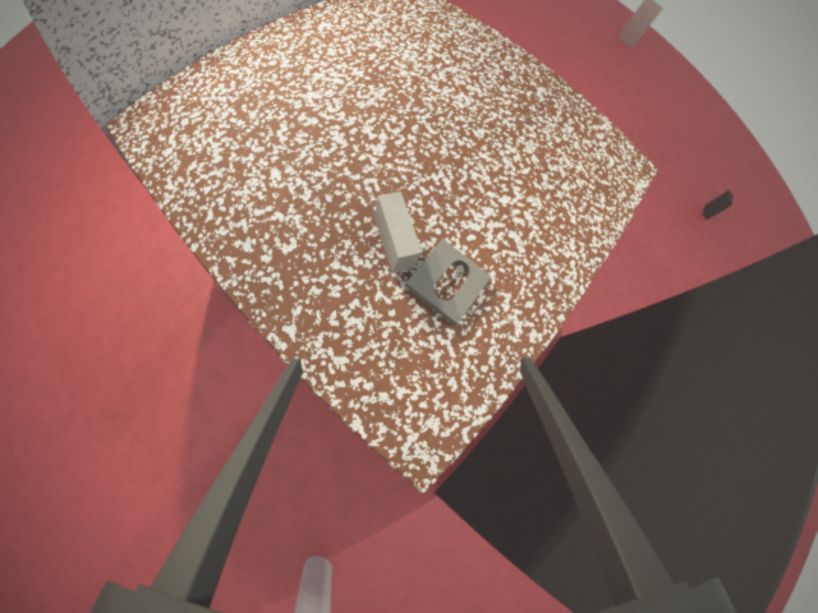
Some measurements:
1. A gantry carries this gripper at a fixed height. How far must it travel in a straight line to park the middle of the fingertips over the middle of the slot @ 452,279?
6 inches
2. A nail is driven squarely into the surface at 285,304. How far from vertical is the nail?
0°
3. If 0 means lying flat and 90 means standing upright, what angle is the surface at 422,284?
1°
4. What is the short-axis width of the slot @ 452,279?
1 inch
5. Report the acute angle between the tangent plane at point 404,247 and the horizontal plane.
1°
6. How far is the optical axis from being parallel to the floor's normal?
18°
